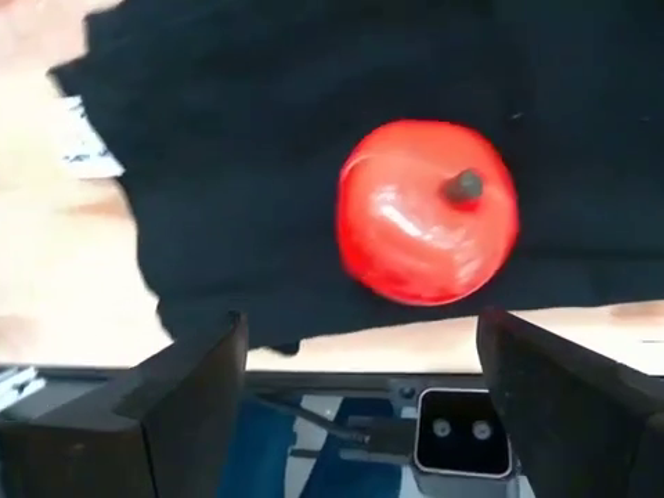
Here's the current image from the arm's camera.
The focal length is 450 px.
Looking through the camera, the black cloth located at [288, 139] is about 6.5 in away.
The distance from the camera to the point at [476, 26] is 5.2 in.
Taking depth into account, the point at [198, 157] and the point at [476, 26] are 4.3 in apart.
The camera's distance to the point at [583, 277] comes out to 6.4 in.
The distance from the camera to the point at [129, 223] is 8.9 in.
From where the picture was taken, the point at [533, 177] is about 5.9 in away.
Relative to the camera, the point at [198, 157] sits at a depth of 7.0 in.
